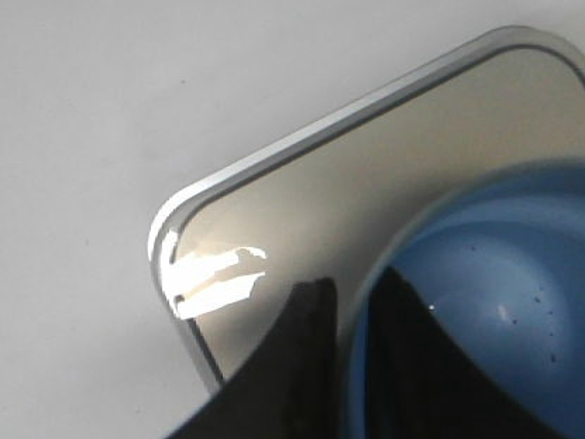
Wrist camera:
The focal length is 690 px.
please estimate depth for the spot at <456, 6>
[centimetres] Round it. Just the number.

23

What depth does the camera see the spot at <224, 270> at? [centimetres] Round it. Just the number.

20

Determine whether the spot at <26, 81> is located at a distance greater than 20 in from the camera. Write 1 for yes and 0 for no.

0

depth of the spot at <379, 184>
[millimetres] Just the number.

196

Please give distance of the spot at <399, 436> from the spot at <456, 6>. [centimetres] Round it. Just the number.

19

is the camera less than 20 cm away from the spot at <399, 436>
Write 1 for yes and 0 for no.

1

